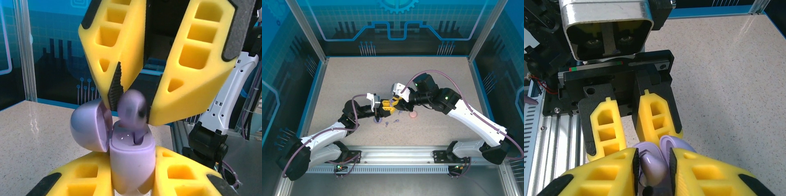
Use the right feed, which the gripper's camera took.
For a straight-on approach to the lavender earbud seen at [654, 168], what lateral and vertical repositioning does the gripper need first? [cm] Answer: 0.0 cm to the left, 0.7 cm down
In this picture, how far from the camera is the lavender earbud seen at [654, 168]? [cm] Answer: Approximately 9.3 cm
